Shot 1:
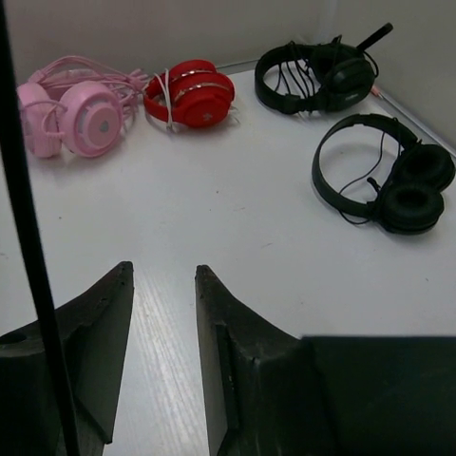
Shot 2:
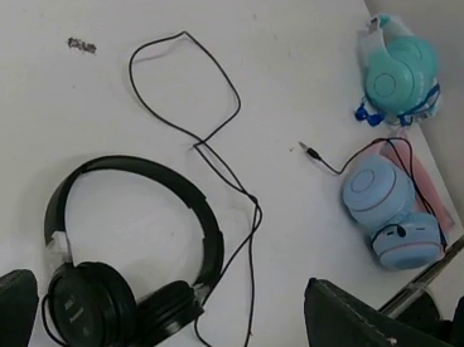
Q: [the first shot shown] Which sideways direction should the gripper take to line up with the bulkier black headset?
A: right
